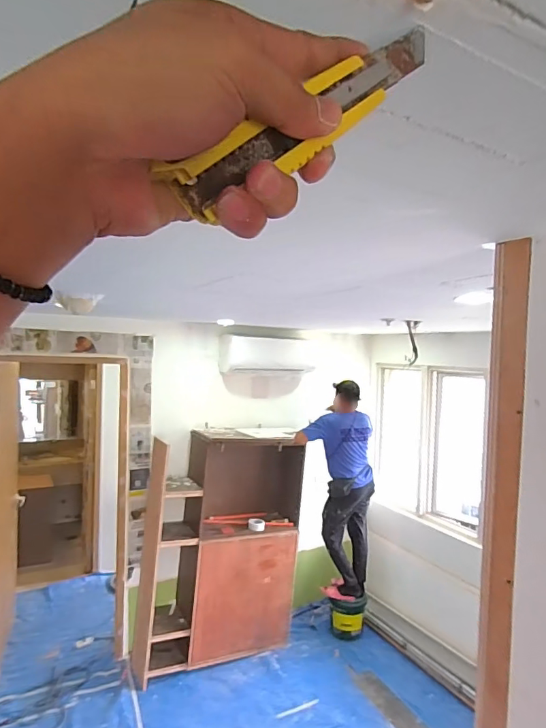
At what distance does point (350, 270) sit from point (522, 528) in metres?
2.246

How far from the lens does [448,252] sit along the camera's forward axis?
92.22 inches

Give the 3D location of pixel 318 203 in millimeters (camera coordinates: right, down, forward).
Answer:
(257, -897, 2578)

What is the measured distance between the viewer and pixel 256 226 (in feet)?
0.669

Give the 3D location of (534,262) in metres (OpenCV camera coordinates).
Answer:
(0.366, -0.142, 0.645)

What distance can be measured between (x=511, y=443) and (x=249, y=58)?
2.185 ft

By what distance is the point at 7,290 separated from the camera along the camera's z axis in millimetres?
174

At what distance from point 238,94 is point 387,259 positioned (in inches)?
100.76

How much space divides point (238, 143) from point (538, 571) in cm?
69.5

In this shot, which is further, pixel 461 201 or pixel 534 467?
pixel 461 201

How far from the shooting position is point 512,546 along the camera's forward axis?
673mm

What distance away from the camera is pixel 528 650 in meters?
0.649

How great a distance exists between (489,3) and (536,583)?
684mm

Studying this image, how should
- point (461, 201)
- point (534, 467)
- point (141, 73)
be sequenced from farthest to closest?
1. point (461, 201)
2. point (534, 467)
3. point (141, 73)

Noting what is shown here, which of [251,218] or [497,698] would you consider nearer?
[251,218]

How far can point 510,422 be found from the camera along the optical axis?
677 mm

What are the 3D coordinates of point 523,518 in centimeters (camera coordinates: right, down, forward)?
(36.0, 22.2, 66.1)

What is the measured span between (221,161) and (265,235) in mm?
2708

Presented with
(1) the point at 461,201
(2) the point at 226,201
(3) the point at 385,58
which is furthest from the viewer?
(1) the point at 461,201

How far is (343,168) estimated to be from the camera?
7.816ft

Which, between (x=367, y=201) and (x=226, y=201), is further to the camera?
(x=367, y=201)

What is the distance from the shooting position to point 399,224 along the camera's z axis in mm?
2415

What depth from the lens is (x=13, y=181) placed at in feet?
0.518
